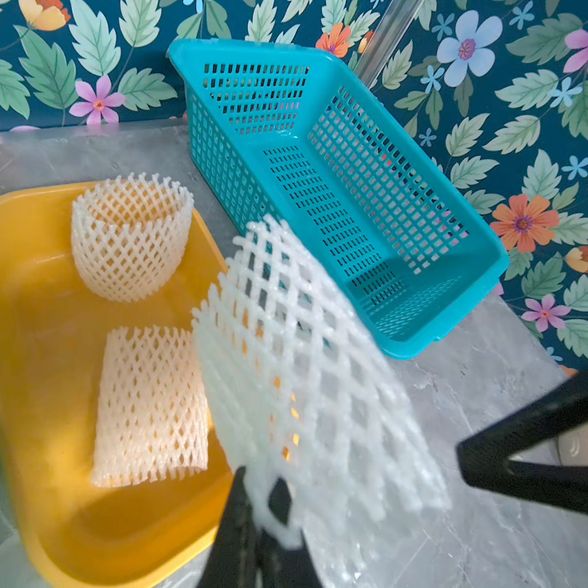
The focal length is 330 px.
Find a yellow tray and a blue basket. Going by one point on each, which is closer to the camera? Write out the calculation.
Yellow tray: pixel (14, 305), depth ≈ 25.1 cm
Blue basket: pixel (319, 178), depth ≈ 48.4 cm
Comparison: 25.1 < 48.4
Closer to the camera: yellow tray
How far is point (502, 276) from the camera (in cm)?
58.3
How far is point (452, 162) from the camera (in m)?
0.58
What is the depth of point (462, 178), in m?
0.57
